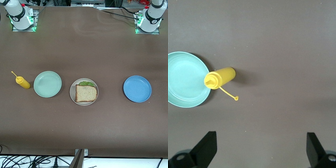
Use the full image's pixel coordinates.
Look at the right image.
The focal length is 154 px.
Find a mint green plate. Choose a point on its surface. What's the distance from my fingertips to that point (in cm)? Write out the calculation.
Where the fingertips would meet: at (262, 135), depth ~ 16.4 cm
Mint green plate: at (182, 80), depth ~ 54.8 cm
Forward = object depth - fingertip depth = 54.8 - 16.4 = 38.4 cm
Right of the fingertips ~ -31.6 cm
Down from the fingertips ~ -5.9 cm
Distance = sqrt(forward**2 + right**2 + down**2) = sqrt(38.4**2 + (-31.6)**2 + (-5.9)**2) = 50.1 cm
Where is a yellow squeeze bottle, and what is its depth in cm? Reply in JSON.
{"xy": [220, 78], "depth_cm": 40.9}
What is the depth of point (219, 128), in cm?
58.8
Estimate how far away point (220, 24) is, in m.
0.510
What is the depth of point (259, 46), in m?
0.521
